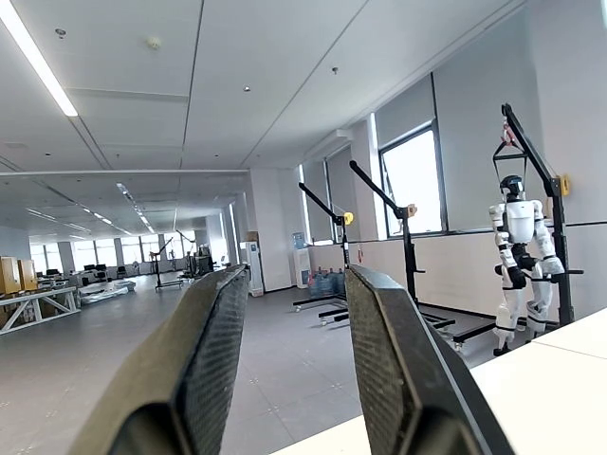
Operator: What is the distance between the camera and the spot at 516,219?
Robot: Close to 1807 mm.
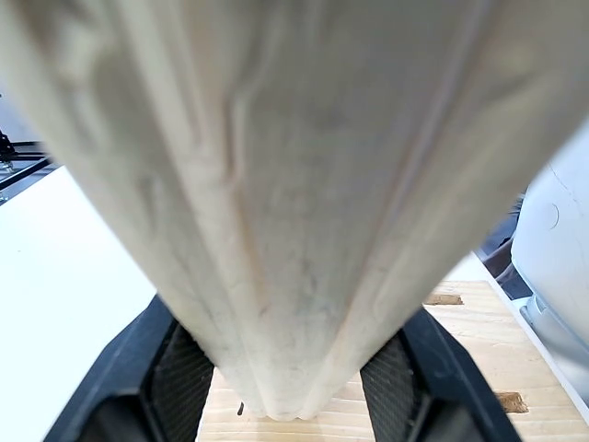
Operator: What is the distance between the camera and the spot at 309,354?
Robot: Close to 67 mm.
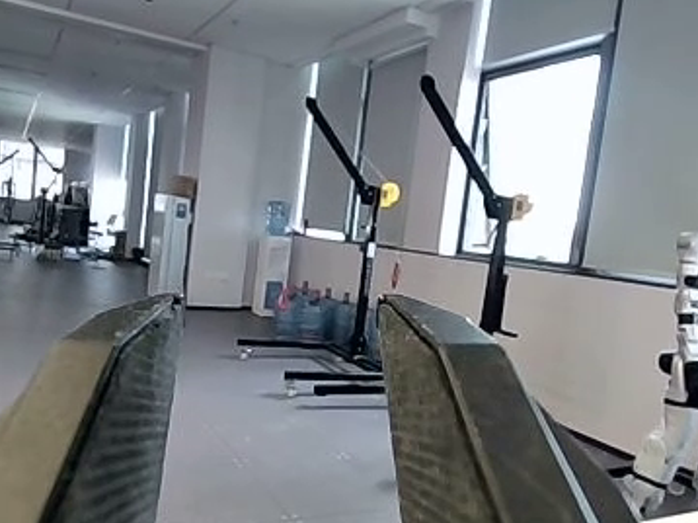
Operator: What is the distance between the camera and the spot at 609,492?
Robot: Close to 65 mm.
